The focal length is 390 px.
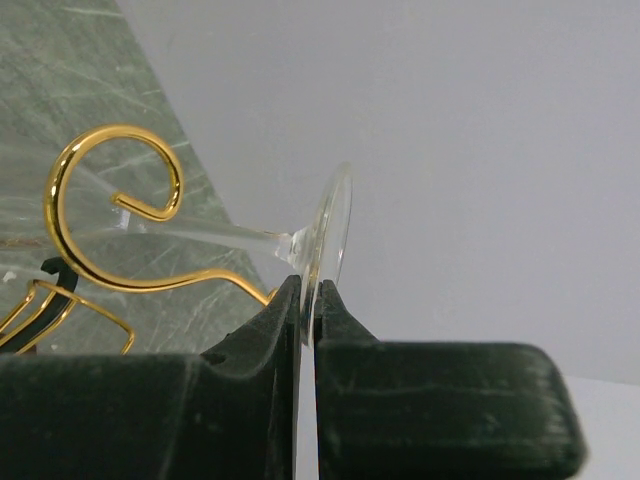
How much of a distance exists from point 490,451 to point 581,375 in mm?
614

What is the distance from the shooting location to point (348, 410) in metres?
0.03

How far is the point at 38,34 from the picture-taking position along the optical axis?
1.111 ft

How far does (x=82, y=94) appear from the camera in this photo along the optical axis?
1.230 ft

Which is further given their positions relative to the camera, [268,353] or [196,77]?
[196,77]

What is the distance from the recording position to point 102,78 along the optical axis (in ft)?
1.29

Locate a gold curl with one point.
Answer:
[146,209]

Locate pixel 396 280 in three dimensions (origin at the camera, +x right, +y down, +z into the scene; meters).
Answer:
(0.094, 0.059, 0.539)

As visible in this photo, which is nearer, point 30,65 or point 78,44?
point 30,65

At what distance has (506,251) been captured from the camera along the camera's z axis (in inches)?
17.71

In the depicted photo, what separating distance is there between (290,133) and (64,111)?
8.67 inches

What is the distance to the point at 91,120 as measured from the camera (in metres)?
0.38

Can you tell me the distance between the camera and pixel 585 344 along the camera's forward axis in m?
0.49

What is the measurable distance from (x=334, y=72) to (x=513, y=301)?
1.139 ft

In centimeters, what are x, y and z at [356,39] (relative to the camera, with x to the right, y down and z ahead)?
(2.6, -18.1, 35.8)

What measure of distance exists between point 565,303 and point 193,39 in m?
0.52

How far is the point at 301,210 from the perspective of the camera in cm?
52.2

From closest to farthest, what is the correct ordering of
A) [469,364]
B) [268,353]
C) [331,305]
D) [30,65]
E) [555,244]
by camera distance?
[469,364], [268,353], [331,305], [30,65], [555,244]
